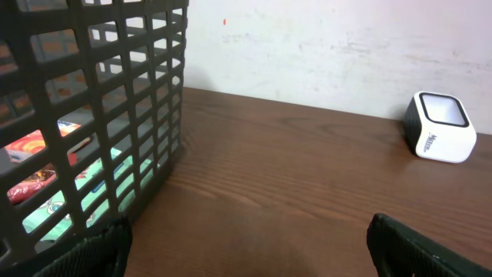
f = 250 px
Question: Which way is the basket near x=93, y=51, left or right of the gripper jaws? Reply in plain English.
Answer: It's left for the basket.

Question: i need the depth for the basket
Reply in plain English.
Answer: It's 152 millimeters away.

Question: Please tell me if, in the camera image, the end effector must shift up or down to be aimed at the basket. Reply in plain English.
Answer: Nudge it up.

